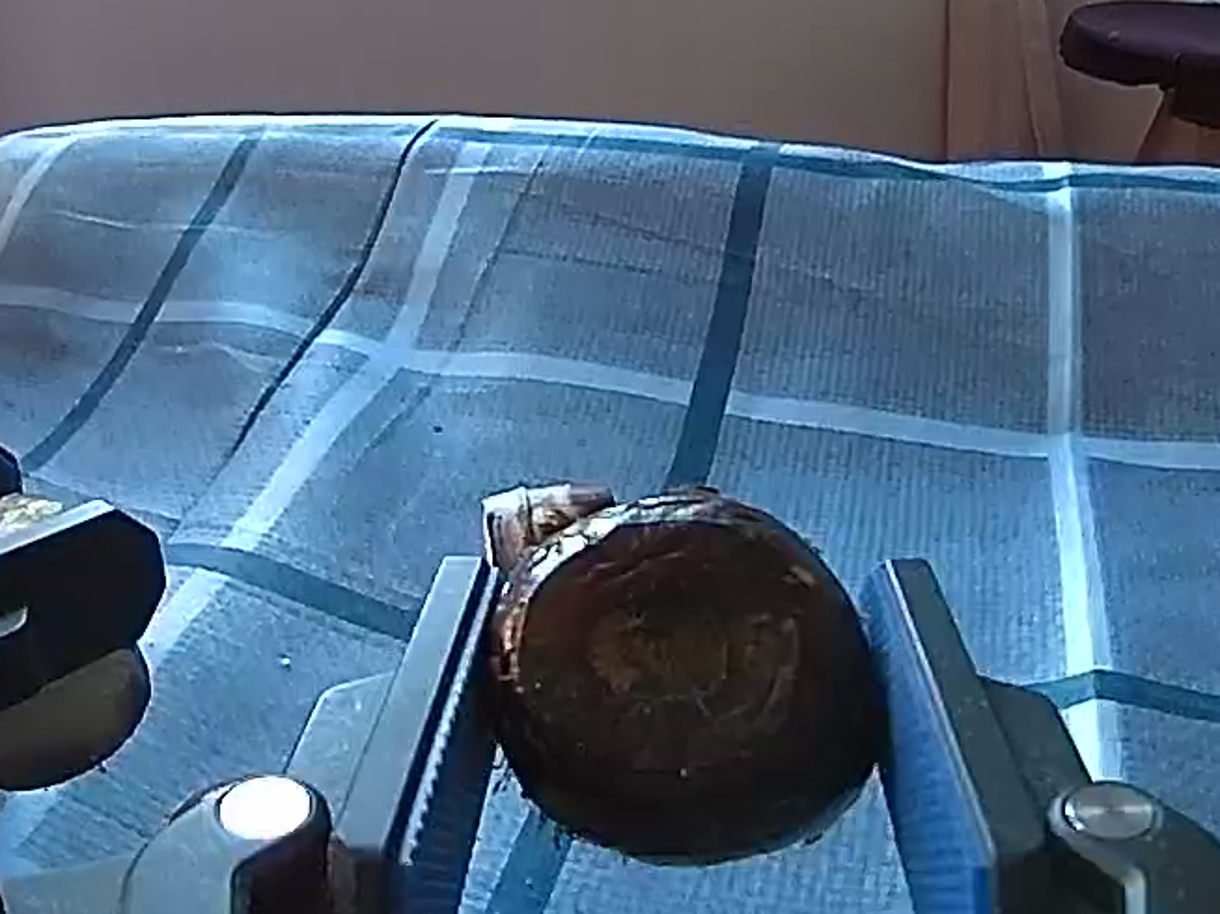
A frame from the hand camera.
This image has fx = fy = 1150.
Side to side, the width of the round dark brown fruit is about 3.6 cm.
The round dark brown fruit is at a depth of 10.3 cm.
